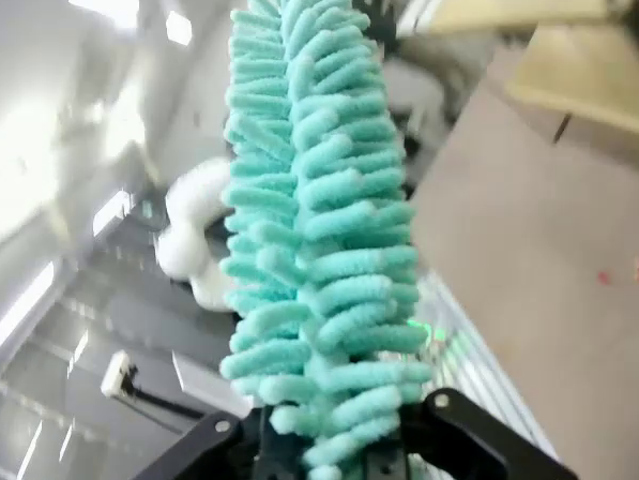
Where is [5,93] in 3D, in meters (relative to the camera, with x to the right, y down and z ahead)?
(-1.732, -0.812, 1.505)

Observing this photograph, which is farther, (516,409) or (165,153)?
(165,153)

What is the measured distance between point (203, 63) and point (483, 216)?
5939 millimetres

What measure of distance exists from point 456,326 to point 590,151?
541 millimetres

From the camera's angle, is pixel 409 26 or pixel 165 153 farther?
pixel 165 153

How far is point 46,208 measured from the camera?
2.58 metres

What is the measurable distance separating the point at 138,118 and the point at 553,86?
449.7 centimetres

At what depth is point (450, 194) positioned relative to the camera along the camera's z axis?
93.0 centimetres

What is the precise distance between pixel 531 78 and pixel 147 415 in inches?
132.25

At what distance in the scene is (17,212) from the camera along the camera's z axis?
214.7cm

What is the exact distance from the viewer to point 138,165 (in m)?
5.12

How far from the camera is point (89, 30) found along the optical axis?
2026 millimetres

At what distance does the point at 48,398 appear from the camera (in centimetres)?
232.0

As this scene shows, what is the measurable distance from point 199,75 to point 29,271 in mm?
4227

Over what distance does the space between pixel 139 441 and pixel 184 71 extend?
484.7 cm

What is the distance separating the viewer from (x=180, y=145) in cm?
598.3

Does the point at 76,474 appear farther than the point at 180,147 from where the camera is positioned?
No

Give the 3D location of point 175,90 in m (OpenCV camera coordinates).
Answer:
(-2.141, -2.220, 5.151)

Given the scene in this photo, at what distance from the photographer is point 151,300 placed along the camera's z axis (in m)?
3.73

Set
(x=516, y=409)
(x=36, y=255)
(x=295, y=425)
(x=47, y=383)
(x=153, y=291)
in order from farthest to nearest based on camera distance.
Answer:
1. (x=153, y=291)
2. (x=36, y=255)
3. (x=47, y=383)
4. (x=516, y=409)
5. (x=295, y=425)

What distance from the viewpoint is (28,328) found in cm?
246.9

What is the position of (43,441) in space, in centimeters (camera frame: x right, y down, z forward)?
(-200.6, 146.7, 199.9)

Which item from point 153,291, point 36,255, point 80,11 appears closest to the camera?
point 80,11
